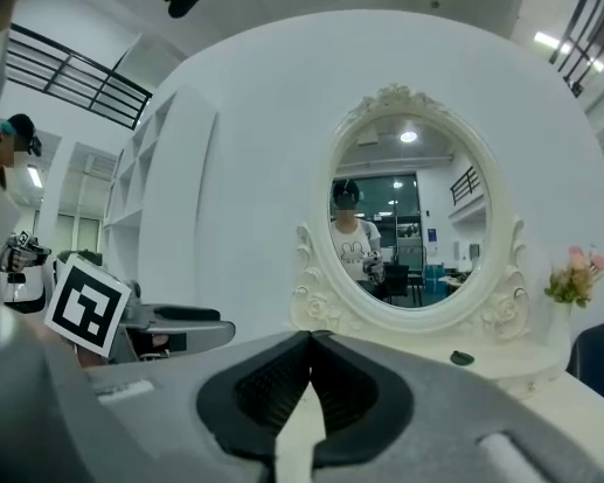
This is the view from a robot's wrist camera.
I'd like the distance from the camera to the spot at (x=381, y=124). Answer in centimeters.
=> About 47.4 centimeters
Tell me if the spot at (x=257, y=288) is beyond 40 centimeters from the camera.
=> Yes
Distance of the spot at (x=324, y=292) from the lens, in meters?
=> About 0.467 meters
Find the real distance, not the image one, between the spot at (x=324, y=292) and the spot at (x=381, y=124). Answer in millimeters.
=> About 554 millimeters
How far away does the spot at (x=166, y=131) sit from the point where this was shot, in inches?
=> About 23.2 inches
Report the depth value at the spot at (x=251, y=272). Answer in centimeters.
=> About 61.4 centimeters
